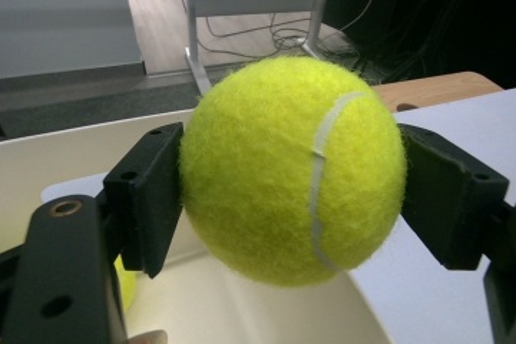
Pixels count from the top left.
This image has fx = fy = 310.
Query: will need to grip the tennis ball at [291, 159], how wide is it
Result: around 6.7 cm
